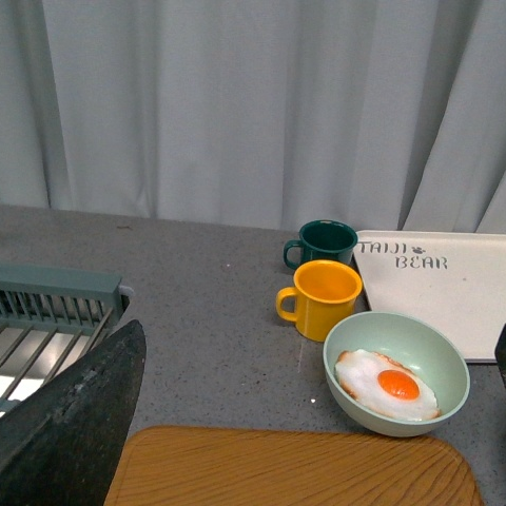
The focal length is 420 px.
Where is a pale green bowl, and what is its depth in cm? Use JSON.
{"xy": [397, 336], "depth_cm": 44.4}
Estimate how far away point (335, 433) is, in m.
0.373
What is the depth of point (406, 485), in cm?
33.5
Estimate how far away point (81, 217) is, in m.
0.698
